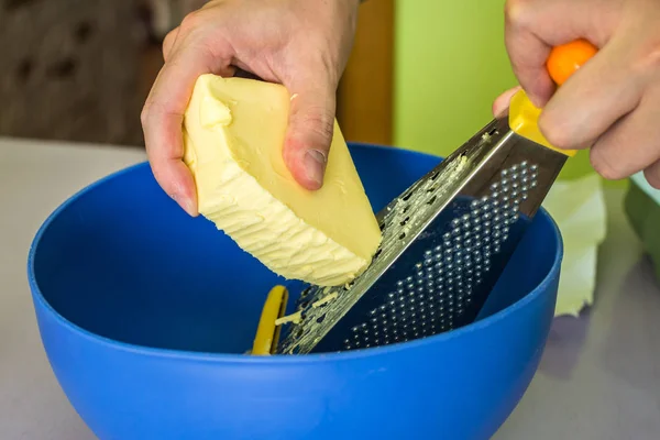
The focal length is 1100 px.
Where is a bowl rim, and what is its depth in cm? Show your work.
Pixel: (274, 358)
Endpoints: (32, 292), (534, 300)
Size in the image = √((534 - 32)² + (300 - 292)²) = 502 px
Physical size ≈ 22.7 cm
Depth = focal length × physical size / size in the image = 1100 × 22.7 / 502 = 49.7 cm
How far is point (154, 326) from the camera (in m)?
0.698
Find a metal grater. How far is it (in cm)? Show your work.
Pixel: (443, 235)
Endpoints: (307, 352), (595, 48)
Size in the image = √((595 - 307)² + (352 - 48)²) = 419 px
Physical size ≈ 22.5 cm
Depth = focal length × physical size / size in the image = 1100 × 22.5 / 419 = 59.1 cm
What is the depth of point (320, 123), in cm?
59.6
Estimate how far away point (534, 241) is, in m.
0.626
